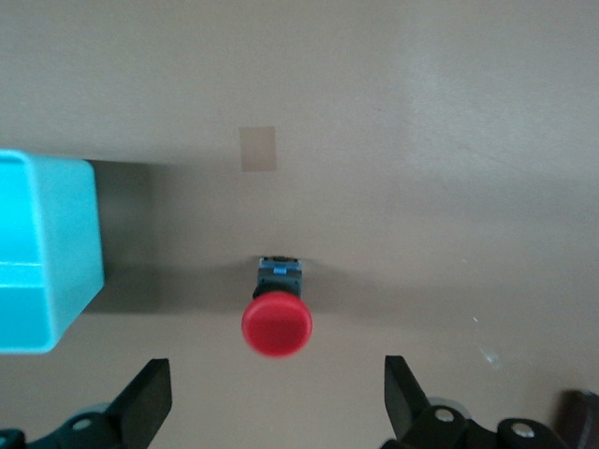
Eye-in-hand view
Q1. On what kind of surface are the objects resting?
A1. A plain greyish-beige surface

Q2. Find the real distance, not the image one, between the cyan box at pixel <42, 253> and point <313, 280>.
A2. 16.6 cm

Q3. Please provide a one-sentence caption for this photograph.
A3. A round red object with a dark and blue base sits near a bright cyan container, with black gripper fingers at the lower edge.

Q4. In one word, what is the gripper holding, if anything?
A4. Nothing

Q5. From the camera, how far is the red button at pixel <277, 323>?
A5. 19.6 cm

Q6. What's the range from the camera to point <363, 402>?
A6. 29.3 cm

